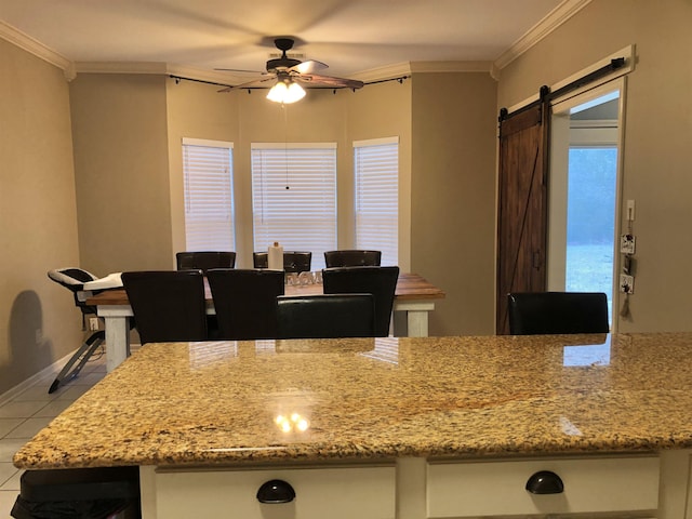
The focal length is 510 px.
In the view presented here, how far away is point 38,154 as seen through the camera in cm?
402

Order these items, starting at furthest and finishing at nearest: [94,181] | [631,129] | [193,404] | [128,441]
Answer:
[94,181]
[631,129]
[193,404]
[128,441]

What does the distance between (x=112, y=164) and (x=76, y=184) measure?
0.37 meters

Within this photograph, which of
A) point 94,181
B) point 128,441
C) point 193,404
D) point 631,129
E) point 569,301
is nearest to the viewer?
point 128,441

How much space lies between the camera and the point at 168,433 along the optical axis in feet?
3.40

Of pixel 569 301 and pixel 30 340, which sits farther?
pixel 30 340

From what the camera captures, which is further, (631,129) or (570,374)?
(631,129)

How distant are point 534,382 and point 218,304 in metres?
1.82

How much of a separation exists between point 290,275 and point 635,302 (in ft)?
6.56

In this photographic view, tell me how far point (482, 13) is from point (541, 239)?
1.63m

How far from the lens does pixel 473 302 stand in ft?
16.0

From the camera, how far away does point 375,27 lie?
3.68 m

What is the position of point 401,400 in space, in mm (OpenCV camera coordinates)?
(130, 329, 1198)

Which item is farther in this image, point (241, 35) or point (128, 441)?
point (241, 35)

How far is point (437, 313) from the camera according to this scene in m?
4.86

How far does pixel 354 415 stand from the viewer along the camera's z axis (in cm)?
111

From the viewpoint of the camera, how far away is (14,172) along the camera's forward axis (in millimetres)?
3686

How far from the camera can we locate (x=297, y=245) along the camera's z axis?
211 inches

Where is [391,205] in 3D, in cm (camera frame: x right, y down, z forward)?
(44, -52, 494)

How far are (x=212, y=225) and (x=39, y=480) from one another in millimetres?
4097

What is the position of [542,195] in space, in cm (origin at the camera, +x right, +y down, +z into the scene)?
(143, -47, 375)

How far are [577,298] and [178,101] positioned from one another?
3.93 meters

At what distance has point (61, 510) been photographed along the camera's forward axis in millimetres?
1091
